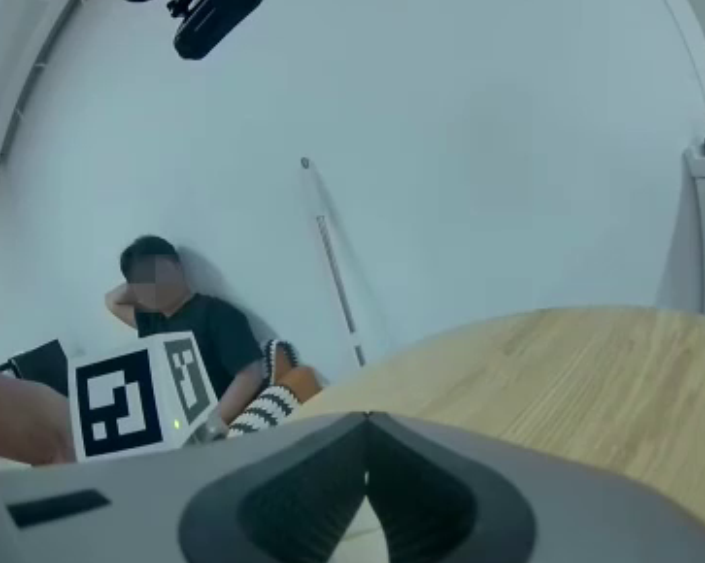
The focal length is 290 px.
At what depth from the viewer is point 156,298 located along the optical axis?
0.921 metres

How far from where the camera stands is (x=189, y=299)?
956 mm

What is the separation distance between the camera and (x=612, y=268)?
22.46 inches

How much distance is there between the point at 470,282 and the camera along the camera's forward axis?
69.7 centimetres

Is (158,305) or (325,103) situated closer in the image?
(325,103)

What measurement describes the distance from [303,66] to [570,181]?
2.359 feet

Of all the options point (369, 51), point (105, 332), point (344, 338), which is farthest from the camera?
point (105, 332)

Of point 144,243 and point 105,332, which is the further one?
point 105,332

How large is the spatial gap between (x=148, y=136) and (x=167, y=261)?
45.7cm

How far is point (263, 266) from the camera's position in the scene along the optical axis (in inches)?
34.44

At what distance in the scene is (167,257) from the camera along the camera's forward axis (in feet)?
3.014

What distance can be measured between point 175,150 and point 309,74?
52.9 centimetres

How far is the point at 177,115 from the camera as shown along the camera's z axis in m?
0.813

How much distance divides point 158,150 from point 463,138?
98.7 centimetres

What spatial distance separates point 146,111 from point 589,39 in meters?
1.354

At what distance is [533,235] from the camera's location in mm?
616

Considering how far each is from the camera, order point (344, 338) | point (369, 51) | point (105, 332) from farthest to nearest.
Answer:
point (105, 332)
point (344, 338)
point (369, 51)

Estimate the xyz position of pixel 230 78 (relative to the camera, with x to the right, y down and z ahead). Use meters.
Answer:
(-0.368, -0.583, 0.720)

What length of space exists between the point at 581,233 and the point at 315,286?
0.709 metres

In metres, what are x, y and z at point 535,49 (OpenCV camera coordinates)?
(0.405, -0.523, 0.475)

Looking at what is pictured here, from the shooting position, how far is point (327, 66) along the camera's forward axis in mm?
635

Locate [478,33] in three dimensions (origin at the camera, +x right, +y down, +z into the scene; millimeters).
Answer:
(280, -564, 503)

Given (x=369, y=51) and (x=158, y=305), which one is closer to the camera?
(x=369, y=51)
